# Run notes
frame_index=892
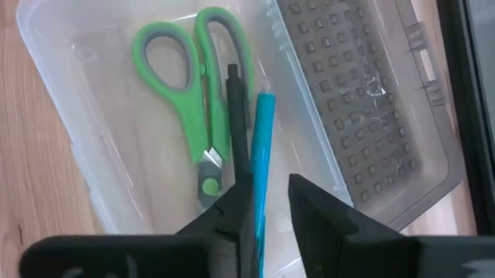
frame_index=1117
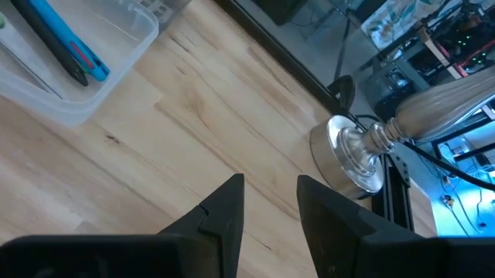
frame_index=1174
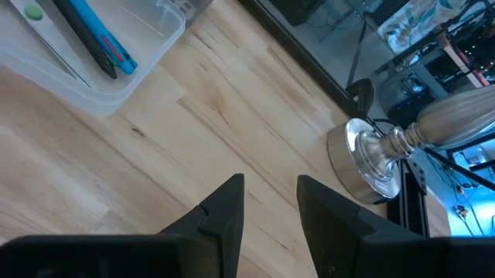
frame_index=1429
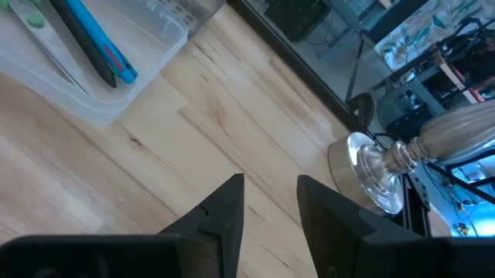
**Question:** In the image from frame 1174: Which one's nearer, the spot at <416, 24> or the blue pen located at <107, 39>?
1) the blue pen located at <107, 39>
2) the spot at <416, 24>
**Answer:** 1) the blue pen located at <107, 39>

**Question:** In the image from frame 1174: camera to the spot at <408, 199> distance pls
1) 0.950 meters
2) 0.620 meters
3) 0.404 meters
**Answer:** 3) 0.404 meters

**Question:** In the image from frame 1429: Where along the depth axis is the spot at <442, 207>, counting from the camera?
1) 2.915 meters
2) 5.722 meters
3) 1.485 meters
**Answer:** 1) 2.915 meters

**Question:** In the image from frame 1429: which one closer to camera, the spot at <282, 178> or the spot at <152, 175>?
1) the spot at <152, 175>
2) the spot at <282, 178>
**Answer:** 1) the spot at <152, 175>

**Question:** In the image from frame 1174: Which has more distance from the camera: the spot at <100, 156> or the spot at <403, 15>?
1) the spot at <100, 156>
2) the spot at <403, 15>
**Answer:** 2) the spot at <403, 15>

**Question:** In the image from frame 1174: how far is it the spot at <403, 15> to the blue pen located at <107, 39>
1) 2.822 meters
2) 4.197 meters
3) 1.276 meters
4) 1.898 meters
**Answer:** 2) 4.197 meters

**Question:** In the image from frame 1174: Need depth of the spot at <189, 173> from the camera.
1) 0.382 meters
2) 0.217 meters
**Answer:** 2) 0.217 meters

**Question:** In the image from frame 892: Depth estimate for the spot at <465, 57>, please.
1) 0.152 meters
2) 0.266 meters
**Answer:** 2) 0.266 meters

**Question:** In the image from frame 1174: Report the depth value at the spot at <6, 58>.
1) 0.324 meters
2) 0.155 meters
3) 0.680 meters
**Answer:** 2) 0.155 meters

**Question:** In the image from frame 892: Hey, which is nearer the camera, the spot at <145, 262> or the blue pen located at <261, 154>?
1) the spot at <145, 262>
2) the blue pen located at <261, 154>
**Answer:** 1) the spot at <145, 262>

